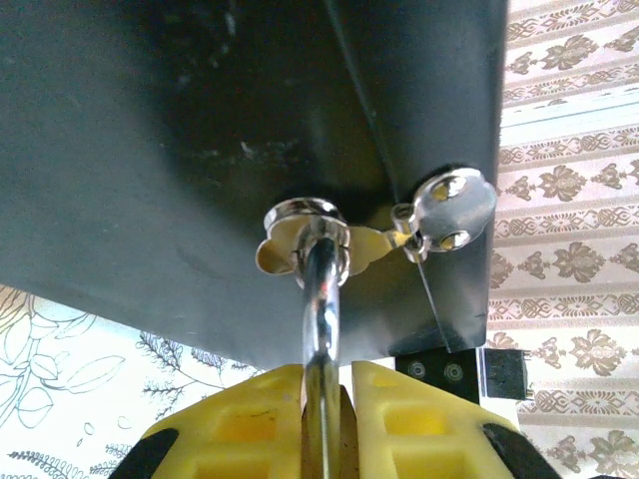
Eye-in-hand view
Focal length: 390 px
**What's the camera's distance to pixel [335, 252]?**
74 mm

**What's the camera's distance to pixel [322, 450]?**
62 mm

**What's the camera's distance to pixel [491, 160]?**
65 mm

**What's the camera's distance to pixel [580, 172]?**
666 mm

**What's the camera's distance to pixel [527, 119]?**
696 mm

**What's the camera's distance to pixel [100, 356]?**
121 mm

